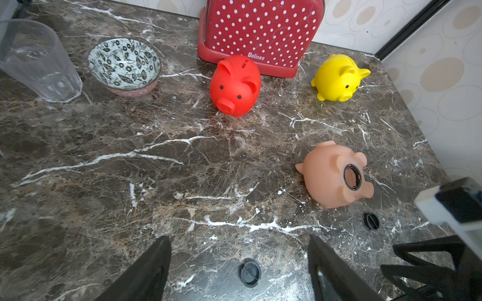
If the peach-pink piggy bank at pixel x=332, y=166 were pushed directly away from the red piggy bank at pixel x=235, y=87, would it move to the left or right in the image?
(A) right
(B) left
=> (A) right
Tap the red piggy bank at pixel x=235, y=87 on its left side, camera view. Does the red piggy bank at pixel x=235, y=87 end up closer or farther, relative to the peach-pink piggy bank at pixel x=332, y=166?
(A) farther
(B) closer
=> (B) closer
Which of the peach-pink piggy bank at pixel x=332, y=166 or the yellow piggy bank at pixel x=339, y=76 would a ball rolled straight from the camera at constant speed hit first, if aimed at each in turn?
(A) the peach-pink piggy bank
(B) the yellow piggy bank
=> (A) the peach-pink piggy bank
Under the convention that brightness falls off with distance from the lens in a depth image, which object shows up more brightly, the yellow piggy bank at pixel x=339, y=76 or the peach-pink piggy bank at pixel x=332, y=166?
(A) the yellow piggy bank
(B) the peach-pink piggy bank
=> (B) the peach-pink piggy bank
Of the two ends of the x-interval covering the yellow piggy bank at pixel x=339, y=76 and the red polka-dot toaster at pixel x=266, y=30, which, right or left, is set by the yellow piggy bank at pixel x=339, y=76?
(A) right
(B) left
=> (A) right
